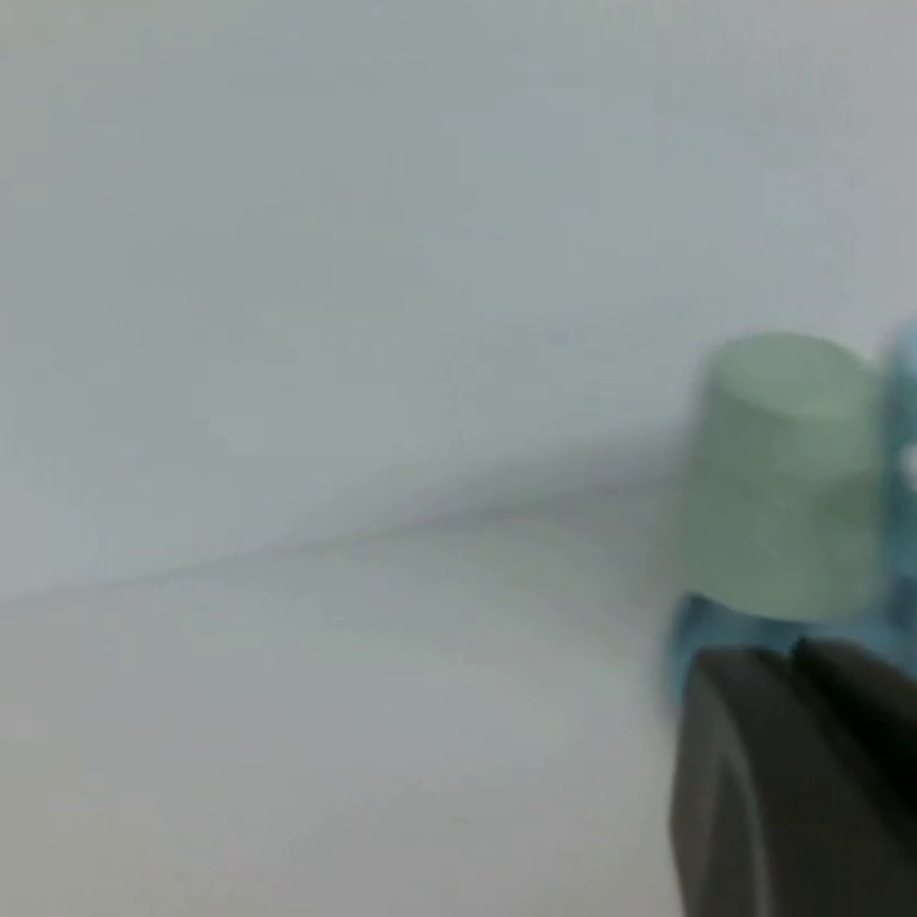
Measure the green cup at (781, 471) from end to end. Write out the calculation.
Actual size ≈ 10.7 cm
Opposite edges: (781, 334), (781, 617)
Apparent size = 617 - 334 = 283 px
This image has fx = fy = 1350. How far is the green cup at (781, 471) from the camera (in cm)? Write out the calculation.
Distance from the camera = focal length · actual size / apparent size = 1350 · 10.7 / 283 = 51.0 cm
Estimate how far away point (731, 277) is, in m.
0.652
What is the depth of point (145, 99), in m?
0.541
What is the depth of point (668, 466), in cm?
70.3
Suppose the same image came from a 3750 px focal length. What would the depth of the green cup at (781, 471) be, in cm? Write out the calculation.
Distance from the camera = focal length · actual size / apparent size = 3750 · 10.7 / 283 = 141.8 cm
